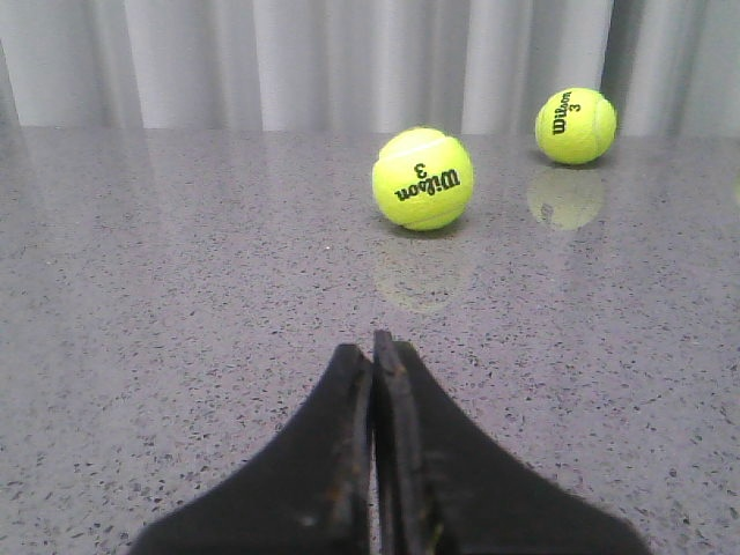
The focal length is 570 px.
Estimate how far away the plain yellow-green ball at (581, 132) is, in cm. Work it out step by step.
Actual span ~ 6.7 cm
Opposite edges: (548, 99), (602, 153)
Apparent span = sqrt((602 - 548)**2 + (153 - 99)**2) = 76 px
Depth = focal length * actual span / apparent span = 570 * 6.7 / 76 = 50.2 cm
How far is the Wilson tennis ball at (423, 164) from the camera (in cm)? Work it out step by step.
Actual span ~ 6.7 cm
Opposite edges: (423, 127), (423, 230)
Apparent span = 230 - 127 = 103 px
Depth = focal length * actual span / apparent span = 570 * 6.7 / 103 = 37.1 cm
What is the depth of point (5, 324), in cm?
28.8
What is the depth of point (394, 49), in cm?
60.9
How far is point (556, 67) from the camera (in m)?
0.61
